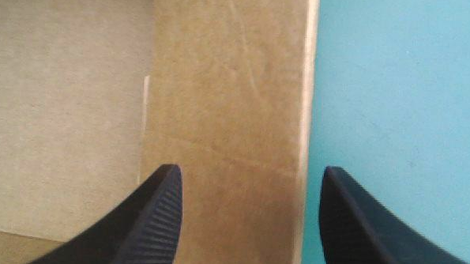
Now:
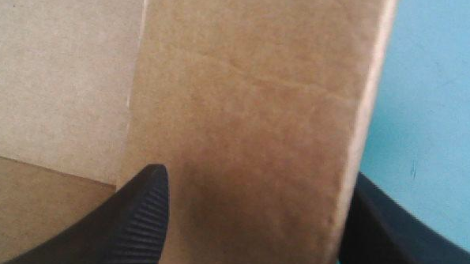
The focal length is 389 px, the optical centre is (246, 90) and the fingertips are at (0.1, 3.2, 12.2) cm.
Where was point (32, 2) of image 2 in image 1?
[48, 101]
